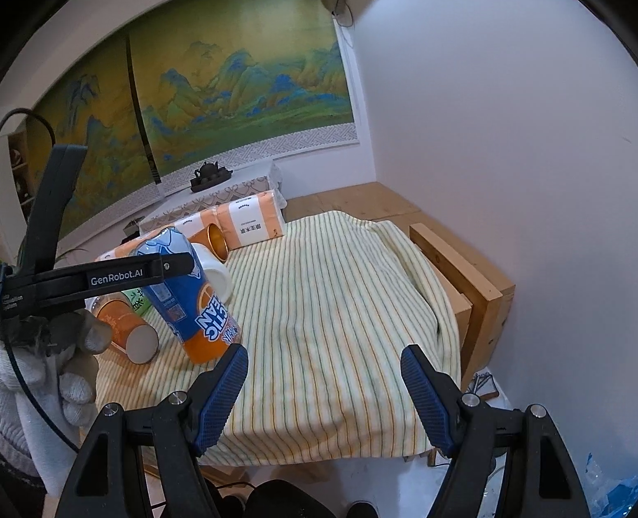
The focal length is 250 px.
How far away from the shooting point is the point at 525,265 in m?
0.581

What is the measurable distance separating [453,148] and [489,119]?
248 mm

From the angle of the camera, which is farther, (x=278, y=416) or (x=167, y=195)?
(x=167, y=195)

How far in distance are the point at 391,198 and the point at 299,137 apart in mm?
768

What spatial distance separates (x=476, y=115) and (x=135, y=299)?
3.326 feet

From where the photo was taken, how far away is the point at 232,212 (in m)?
0.431

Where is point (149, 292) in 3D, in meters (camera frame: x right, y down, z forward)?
(-0.146, 0.026, 0.182)

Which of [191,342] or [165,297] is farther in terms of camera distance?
[191,342]

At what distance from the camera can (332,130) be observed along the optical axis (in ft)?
5.347

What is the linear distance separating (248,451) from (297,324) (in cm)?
14.0

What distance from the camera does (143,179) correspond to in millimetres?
1520

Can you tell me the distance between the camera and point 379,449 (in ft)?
0.526

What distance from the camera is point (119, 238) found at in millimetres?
1672

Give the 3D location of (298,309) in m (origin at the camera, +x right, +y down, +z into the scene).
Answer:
(-0.023, 0.057, 0.281)

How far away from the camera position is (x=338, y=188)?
1.842m

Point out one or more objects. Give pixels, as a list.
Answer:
- gold-lined cup (217, 240)

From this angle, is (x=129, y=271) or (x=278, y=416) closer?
(x=129, y=271)

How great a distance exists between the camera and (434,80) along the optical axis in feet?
2.458
